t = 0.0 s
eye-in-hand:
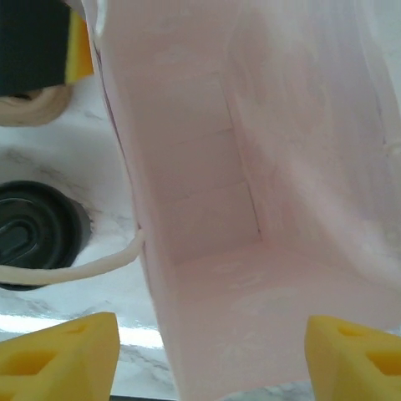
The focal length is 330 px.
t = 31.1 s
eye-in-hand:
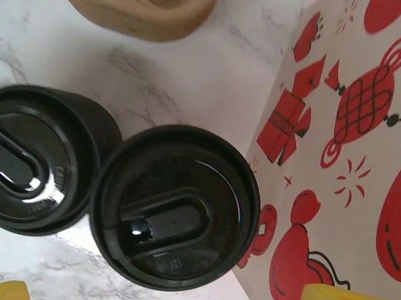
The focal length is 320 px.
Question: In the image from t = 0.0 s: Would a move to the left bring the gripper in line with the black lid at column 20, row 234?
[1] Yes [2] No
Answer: [1]

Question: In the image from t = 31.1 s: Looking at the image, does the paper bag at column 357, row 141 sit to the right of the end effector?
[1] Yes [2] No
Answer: [1]

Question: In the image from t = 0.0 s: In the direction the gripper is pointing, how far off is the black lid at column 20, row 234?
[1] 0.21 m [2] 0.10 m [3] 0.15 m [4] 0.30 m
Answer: [3]

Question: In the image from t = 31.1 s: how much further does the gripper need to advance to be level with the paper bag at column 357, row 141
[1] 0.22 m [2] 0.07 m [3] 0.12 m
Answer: [2]

